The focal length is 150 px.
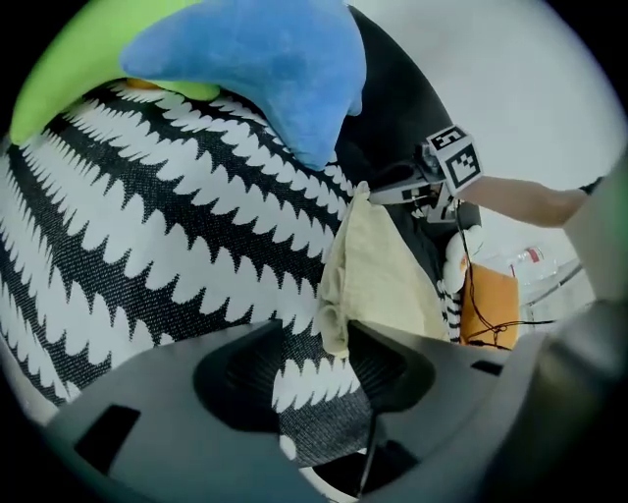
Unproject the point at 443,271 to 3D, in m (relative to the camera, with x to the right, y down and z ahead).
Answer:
(0.544, 0.091, 0.518)

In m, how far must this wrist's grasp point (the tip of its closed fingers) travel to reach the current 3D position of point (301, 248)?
0.063

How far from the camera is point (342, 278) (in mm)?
116

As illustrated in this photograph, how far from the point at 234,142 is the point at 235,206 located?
2.89 inches

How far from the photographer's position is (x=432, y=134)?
262 millimetres

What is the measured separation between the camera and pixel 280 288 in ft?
0.355

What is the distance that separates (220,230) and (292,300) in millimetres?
74

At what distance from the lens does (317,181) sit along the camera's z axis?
17.9cm

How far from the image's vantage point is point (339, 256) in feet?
0.439

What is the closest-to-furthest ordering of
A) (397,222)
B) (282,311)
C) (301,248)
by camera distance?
(282,311), (301,248), (397,222)

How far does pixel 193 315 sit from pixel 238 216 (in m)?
0.074

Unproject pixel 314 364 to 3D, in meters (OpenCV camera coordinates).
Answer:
(-0.001, 0.094, 0.104)

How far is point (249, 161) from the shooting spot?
0.123 metres

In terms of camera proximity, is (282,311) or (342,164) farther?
(342,164)

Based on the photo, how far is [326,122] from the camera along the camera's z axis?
140mm

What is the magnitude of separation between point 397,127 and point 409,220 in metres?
0.280

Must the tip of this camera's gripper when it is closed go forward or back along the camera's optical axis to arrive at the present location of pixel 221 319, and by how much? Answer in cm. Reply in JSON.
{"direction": "back", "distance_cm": 3.3}

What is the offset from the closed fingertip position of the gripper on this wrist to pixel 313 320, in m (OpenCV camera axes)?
(-0.010, 0.005, 0.006)

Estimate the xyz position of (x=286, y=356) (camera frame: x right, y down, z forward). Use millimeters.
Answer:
(-22, 77, 94)

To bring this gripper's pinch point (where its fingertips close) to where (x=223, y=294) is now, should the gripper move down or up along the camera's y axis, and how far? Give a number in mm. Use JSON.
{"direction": "up", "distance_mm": 26}

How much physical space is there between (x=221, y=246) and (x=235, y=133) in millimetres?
120

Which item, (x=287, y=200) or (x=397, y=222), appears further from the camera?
(x=397, y=222)

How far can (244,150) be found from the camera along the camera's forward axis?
12.2cm

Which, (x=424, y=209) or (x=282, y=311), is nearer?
(x=282, y=311)

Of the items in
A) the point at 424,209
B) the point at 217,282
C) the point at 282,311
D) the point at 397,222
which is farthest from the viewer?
the point at 397,222

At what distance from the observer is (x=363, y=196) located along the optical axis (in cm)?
22.3

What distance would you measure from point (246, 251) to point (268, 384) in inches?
3.74
